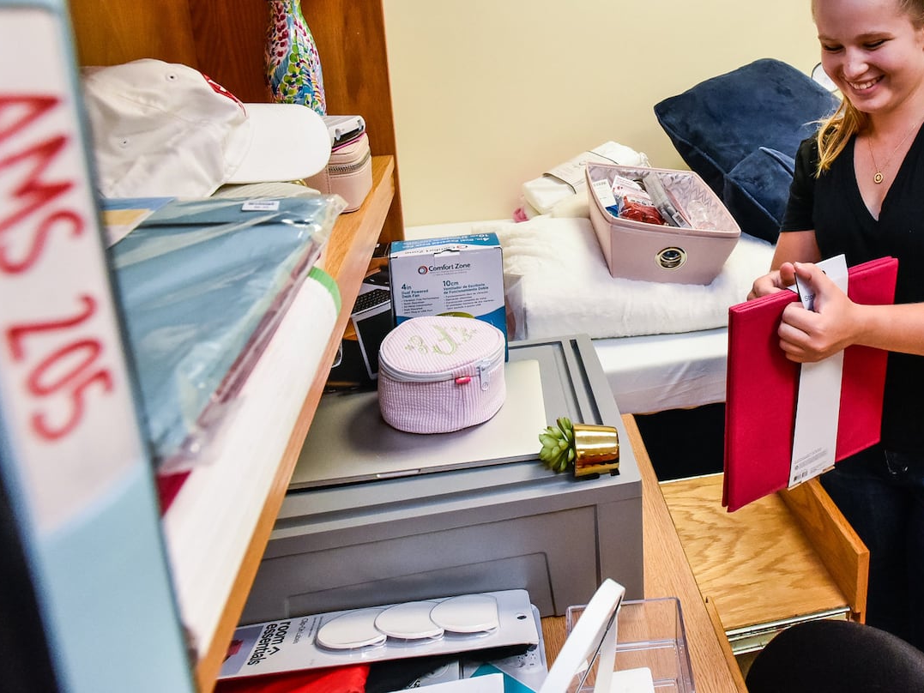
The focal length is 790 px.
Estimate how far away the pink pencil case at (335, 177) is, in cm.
92.2
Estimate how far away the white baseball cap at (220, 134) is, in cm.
61.3
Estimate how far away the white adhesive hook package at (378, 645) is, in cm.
83.9
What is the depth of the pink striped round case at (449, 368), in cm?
100.9
